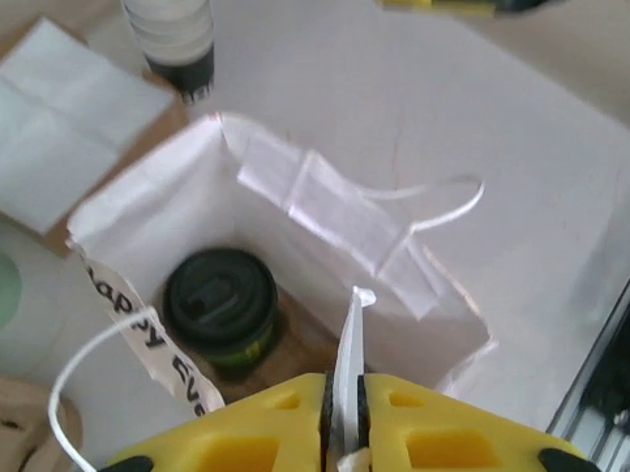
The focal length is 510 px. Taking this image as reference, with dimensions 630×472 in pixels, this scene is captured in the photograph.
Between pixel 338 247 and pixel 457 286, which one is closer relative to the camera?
pixel 457 286

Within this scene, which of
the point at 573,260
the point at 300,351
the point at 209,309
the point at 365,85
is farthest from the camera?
the point at 365,85

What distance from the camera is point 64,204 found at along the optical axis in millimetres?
507

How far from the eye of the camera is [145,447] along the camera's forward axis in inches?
2.69

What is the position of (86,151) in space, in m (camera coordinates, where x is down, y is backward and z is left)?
(-0.087, -0.535, 0.236)

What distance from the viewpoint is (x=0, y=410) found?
0.411m

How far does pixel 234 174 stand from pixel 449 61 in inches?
17.84

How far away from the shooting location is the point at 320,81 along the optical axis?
651mm

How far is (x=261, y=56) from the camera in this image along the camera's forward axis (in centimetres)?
66.1

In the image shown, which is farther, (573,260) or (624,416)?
(573,260)

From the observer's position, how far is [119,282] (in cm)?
27.2

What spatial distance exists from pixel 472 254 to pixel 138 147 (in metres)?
0.381

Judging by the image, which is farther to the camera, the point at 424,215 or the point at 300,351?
the point at 424,215

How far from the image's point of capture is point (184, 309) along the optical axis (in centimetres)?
39.6

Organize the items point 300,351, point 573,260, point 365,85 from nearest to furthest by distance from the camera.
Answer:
point 300,351, point 573,260, point 365,85

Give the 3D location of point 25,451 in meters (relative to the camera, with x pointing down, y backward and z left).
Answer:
(0.168, -0.418, 0.226)

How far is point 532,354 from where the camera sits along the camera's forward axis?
0.526 m

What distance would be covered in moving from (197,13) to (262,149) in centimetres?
25.3

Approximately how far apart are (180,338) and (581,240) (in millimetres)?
457

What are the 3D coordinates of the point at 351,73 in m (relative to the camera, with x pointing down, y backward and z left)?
(-0.212, -0.659, -0.048)

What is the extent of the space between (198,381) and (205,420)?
0.194 meters

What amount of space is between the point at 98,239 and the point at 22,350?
0.284 metres

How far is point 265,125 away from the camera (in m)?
0.618
